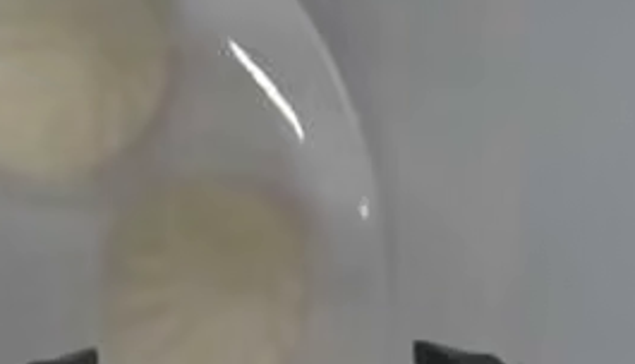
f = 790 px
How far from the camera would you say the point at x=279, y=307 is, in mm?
Around 303 mm.

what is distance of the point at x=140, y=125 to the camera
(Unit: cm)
Maybe 28.3 cm.

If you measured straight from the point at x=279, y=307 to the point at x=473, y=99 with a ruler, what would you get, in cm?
Looks like 14.0 cm.

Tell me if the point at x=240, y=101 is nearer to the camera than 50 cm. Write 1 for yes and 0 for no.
1

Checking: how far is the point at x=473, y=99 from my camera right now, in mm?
Roughly 373 mm from the viewpoint.

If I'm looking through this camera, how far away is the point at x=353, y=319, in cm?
Depth: 31.2 cm.

